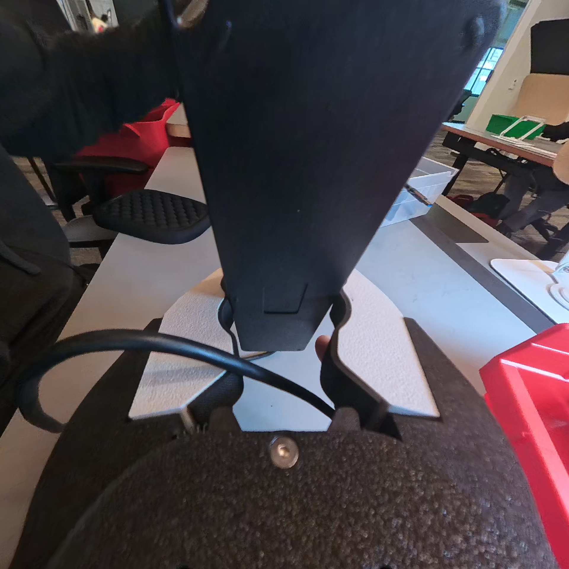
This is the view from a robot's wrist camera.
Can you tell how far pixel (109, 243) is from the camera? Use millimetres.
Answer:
Somewhere near 445 mm.
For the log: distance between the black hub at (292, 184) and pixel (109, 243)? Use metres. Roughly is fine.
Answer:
About 0.51 m.
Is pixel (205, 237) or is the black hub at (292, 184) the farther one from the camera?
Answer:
Pixel (205, 237), it's more distant.
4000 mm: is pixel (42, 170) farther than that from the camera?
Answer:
No
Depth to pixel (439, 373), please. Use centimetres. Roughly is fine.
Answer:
7 cm from the camera.
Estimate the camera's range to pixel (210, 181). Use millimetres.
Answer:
Depth: 55 mm.
